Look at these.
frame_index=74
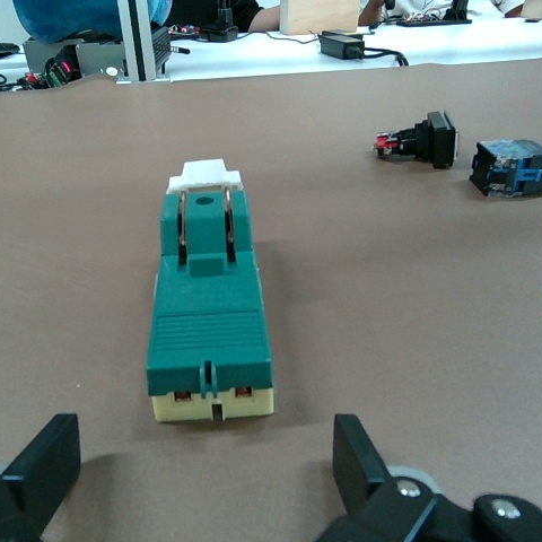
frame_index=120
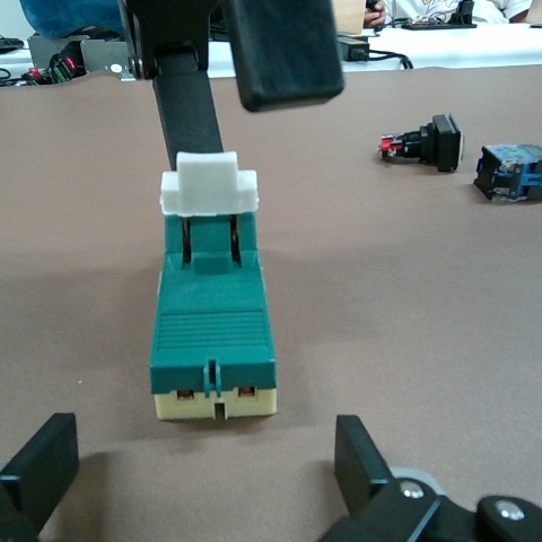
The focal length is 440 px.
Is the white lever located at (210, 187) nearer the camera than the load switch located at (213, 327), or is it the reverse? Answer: the load switch
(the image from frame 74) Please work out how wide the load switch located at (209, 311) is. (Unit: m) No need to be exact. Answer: 0.04 m
